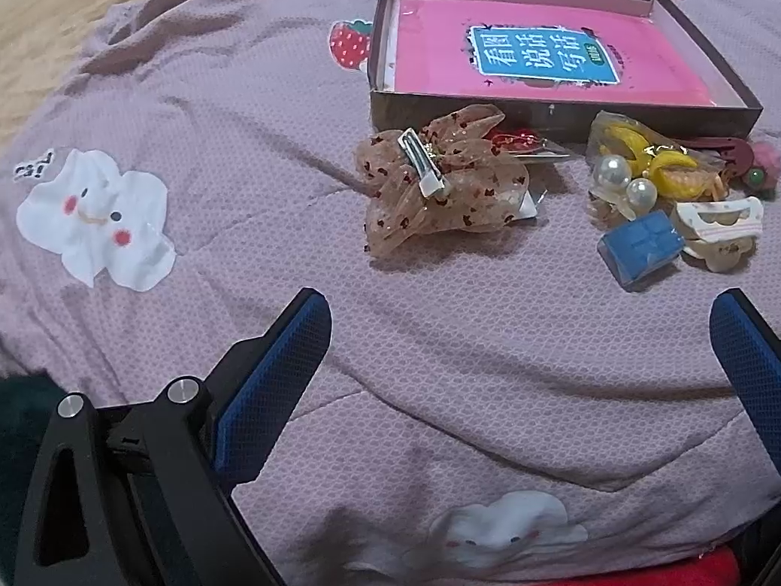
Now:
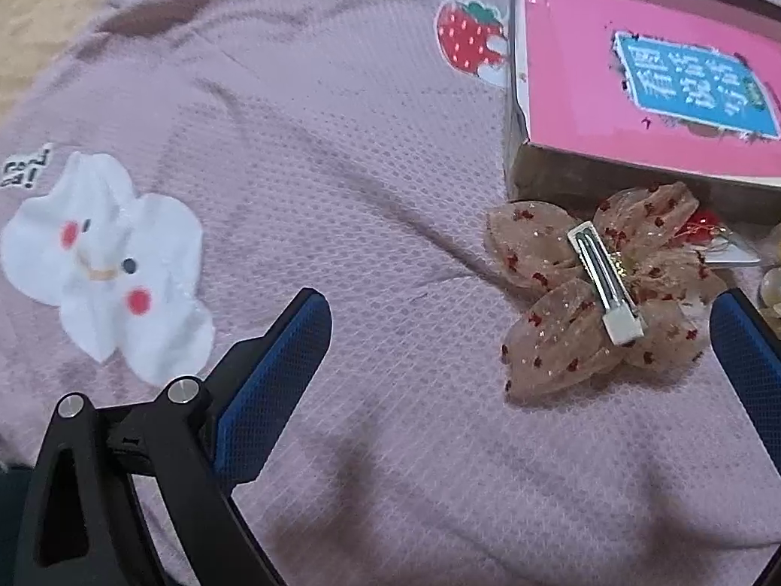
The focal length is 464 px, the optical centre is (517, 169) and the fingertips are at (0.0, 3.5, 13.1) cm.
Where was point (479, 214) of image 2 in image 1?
[353, 150]
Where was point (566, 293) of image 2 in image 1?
[397, 176]
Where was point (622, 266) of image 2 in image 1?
[432, 151]
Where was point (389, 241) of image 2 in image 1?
[292, 172]
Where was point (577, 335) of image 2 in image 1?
[406, 202]
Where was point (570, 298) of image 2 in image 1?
[399, 177]
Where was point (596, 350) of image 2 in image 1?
[418, 210]
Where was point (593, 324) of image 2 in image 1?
[415, 192]
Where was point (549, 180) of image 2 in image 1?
[397, 119]
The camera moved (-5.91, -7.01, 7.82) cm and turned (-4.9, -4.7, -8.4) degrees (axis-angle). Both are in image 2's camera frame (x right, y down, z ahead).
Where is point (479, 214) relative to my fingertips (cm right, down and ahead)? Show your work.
Match in image 1: (353, 150)
Lens distortion: small
Without the rotation = (353, 150) rotated by (4.9, 4.7, 8.4) degrees = (401, 90)
Parallax in y = 90 - 214 = -124 px
Pixels from centre = 90 - 169 = -79 px
Depth = (focal length * move down - pixels from centre * move ahead) / parallax = (464 * (-7.01) - (-79) * 7.82) / (-124) = (-3252.64 - (-617.78)) / (-124) = -2634.86 / (-124) = 21.2 cm
Right of the camera = (x - centre x) * depth / focal length = (479 - 517) * 21.2 / 464 = -1.7 cm
Down from the camera = (y - centre y) * depth / focal length = (214 - 169) * 21.2 / 464 = 2.1 cm
From the fingertips = (right, down, depth) - fingertips = (-1.7, 2.1, 21.2) - (0.0, 3.5, 13.1) = (-1.7, -1.4, 8.1) cm
Between the fingers? no
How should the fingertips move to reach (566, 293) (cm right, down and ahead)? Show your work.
Match in image 1: (397, 176)
Lens distortion: small
Without the rotation = (397, 176) rotated by (4.9, 4.7, 8.4) degrees = (440, 122)
Parallax in y = 122 - 293 = -171 px
Pixels from centre = 122 - 169 = -47 px
Depth = (focal length * move down - pixels from centre * move ahead) / parallax = (464 * (-7.01) - (-47) * 7.82) / (-171) = (-3252.64 - (-367.54)) / (-171) = -2885.1 / (-171) = 16.9 cm
Right of the camera = (x - centre x) * depth / focal length = (566 - 517) * 16.9 / 464 = 1.8 cm
Down from the camera = (y - centre y) * depth / focal length = (293 - 169) * 16.9 / 464 = 4.5 cm
From the fingertips = (right, down, depth) - fingertips = (1.8, 4.5, 16.9) - (0.0, 3.5, 13.1) = (1.8, 1.0, 3.8) cm
Between the fingers? no
